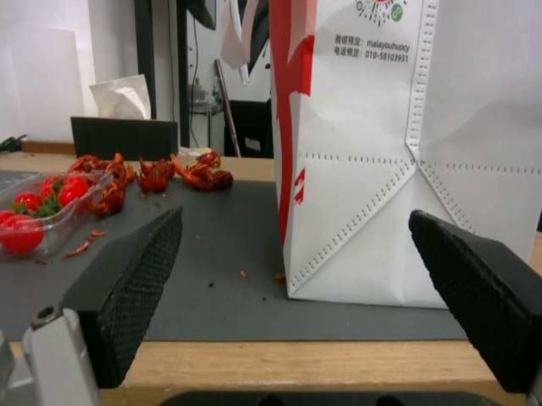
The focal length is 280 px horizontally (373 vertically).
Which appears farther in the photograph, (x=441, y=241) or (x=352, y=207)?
(x=352, y=207)

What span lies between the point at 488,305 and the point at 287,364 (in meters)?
0.14

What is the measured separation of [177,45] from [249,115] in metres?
1.49

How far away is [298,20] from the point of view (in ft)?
0.68

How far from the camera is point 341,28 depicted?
0.20 metres

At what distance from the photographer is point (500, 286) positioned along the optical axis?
0.07m

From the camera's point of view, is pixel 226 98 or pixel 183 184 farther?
pixel 226 98

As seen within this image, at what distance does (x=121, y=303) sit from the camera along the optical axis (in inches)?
2.91

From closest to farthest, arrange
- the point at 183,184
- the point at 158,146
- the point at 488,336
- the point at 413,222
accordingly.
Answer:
the point at 488,336, the point at 413,222, the point at 183,184, the point at 158,146

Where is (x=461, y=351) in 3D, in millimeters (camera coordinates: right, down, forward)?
(145, 87, 208)

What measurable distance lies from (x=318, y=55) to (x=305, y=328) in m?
0.16

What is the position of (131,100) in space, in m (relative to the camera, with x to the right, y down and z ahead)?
(-0.364, -0.193, 0.696)

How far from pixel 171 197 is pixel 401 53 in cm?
37.1

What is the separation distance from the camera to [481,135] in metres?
0.21

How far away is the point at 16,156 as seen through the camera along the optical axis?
636 millimetres

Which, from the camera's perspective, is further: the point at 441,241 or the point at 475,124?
the point at 475,124

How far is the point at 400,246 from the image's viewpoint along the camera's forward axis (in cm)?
23.2

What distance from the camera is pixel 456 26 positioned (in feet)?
0.66

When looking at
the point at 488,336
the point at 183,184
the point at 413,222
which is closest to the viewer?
the point at 488,336

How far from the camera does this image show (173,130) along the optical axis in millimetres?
721

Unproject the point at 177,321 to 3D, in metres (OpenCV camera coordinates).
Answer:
(-0.076, 0.072, 0.216)

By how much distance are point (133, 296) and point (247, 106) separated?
2637mm

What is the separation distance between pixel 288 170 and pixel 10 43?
81.5 centimetres
